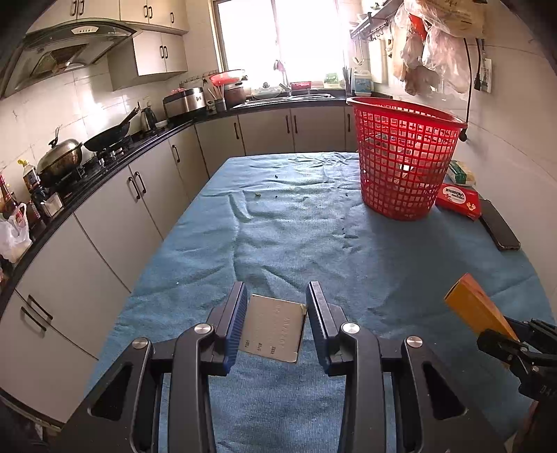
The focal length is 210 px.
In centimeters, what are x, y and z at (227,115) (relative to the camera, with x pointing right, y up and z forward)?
(-35.6, 83.0, 132.7)

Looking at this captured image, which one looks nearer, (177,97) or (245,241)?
(245,241)

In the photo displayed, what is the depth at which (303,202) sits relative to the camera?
385 mm

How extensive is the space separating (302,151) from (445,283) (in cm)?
138.5

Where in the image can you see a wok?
(111, 133)

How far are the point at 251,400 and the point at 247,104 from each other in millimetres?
1757

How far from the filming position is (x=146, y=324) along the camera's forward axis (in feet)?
0.70

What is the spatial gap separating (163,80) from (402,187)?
7.438ft

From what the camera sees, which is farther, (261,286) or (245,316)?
(261,286)

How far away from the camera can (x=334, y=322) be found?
8.4cm

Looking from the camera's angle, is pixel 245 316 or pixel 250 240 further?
pixel 250 240

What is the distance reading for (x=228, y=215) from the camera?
14.96 inches

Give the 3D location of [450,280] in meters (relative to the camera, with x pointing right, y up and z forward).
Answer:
(0.233, -0.065, 0.212)

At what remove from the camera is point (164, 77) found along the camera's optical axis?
139.3 centimetres

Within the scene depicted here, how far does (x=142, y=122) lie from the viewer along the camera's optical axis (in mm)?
1337

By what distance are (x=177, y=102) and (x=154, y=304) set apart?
61.16 inches

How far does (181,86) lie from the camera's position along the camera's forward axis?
159.2 cm

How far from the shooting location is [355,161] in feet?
1.69
